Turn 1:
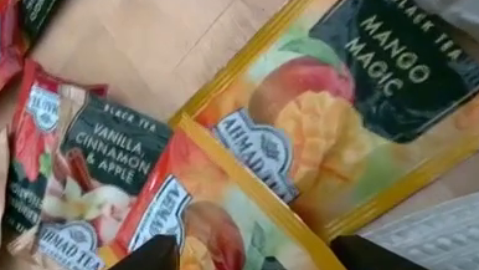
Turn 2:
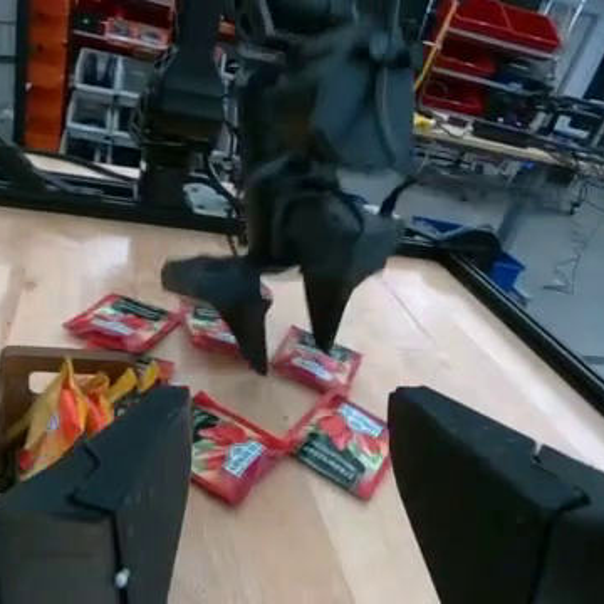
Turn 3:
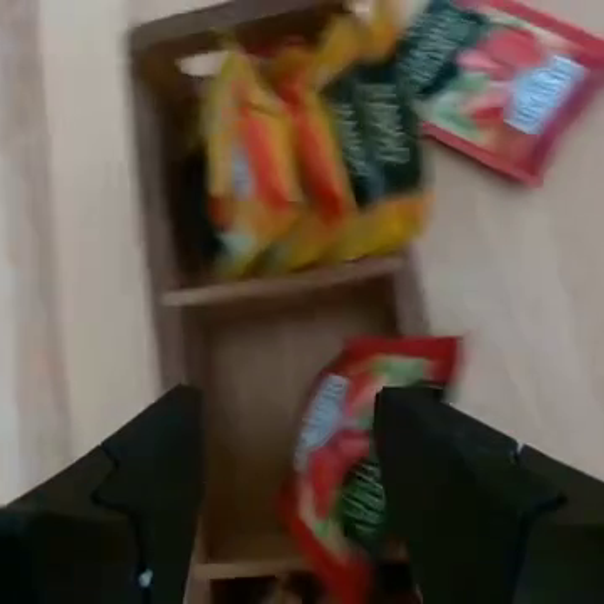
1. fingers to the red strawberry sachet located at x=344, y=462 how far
1.7 inches.
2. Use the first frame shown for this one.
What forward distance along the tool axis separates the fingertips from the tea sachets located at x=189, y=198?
0.5 inches.
